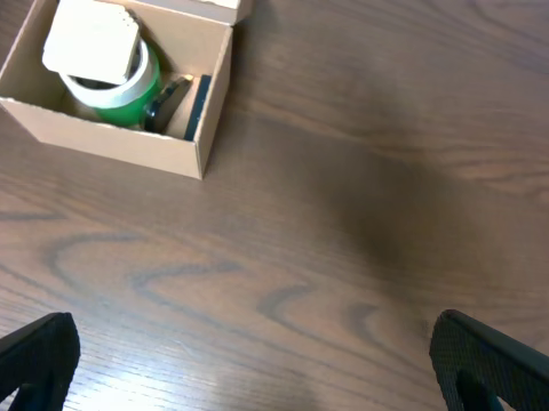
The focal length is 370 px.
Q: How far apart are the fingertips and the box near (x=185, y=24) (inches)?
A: 14.3
